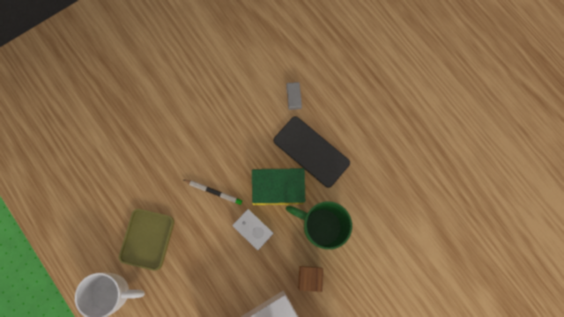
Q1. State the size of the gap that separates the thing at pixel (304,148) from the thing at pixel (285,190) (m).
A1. 0.006

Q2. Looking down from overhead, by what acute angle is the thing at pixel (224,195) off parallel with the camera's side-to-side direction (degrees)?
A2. 21

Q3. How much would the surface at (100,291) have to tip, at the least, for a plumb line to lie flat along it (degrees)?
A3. 90

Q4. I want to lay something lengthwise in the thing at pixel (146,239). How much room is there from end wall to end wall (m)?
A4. 0.091

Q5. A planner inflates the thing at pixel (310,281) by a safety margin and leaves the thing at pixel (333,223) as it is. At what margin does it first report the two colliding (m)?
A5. 0.033

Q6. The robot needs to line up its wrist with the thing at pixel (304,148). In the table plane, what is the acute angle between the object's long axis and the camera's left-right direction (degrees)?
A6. 41

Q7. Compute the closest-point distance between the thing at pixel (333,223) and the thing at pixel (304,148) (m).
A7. 0.037

